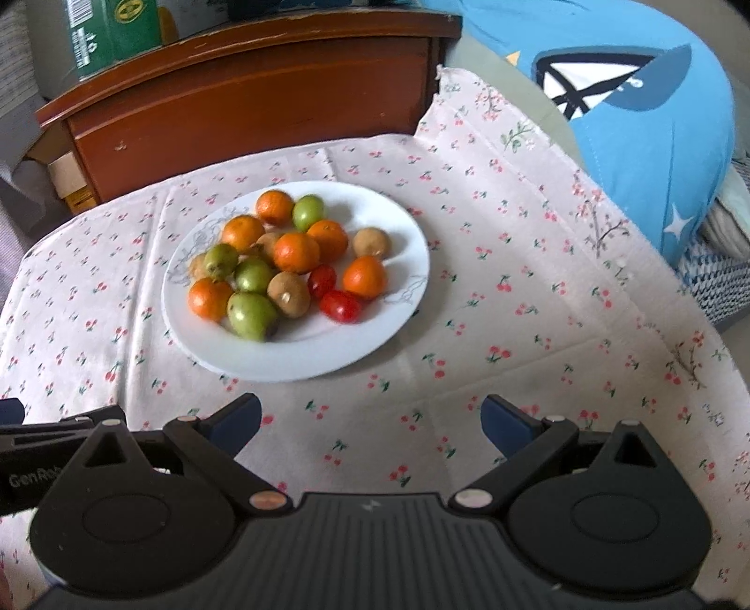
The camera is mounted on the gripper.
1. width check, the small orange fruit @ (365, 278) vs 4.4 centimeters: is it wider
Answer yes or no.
no
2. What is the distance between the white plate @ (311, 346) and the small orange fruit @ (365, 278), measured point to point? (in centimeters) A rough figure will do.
Straight line: 6 centimeters.
